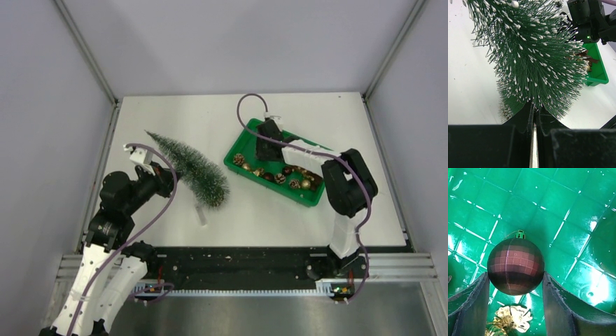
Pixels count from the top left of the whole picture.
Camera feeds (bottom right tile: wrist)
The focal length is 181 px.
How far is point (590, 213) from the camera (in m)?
0.16
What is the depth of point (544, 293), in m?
0.10
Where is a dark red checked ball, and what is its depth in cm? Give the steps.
Pixel: (516, 266)
Endpoints: (510, 237), (521, 295)
Size in pixels = sqrt((521 - 510)^2 + (295 - 237)^2) = 59 px
Physical size: about 4.5 cm
Depth = focal length * physical size / size in pixels = 181 * 4.5 / 59 = 13.8 cm
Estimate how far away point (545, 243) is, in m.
0.17
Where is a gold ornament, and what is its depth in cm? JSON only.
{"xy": [501, 329], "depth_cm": 17.7}
